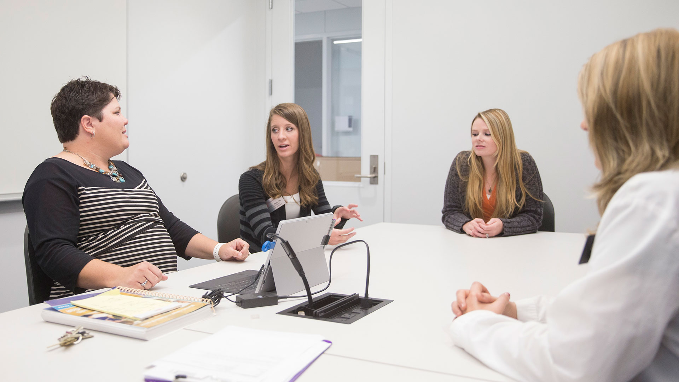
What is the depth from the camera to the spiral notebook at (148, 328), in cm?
107.5
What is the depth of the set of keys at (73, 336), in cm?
98.1
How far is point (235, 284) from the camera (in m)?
1.42
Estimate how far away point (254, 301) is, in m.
1.23
